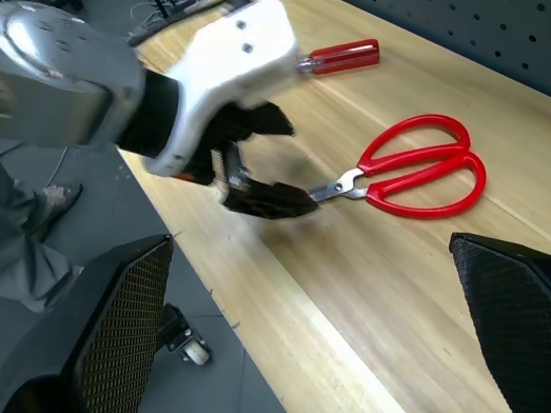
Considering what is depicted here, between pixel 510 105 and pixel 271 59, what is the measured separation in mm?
213

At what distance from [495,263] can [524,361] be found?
0.019m

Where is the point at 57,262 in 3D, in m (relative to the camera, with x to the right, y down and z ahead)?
(-0.549, 0.142, 1.034)

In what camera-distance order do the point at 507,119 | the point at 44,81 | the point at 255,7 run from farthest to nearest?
1. the point at 507,119
2. the point at 255,7
3. the point at 44,81

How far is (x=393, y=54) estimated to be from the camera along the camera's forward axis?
0.382 metres

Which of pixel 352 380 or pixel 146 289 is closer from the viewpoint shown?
pixel 146 289

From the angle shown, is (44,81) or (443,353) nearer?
(44,81)

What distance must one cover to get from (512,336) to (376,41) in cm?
34.1

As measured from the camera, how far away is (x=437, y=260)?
267 mm

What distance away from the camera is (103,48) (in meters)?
0.206

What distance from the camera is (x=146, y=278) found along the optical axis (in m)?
0.084

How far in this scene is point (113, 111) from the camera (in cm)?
20.9

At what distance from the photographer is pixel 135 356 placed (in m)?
0.077

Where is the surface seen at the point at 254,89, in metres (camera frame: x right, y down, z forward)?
(-0.011, -0.061, 0.218)

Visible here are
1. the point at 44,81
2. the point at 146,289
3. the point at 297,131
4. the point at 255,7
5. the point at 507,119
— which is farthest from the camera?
the point at 297,131

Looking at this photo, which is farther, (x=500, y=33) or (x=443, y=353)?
(x=500, y=33)

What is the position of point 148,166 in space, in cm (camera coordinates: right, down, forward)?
(-7.7, -2.4, 24.9)

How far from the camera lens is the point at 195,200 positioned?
347mm

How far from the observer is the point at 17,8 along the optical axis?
185 mm

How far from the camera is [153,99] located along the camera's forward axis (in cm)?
22.2

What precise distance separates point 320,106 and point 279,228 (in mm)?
125

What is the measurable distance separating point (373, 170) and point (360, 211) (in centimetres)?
3.4

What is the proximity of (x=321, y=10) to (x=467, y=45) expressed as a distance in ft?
0.548
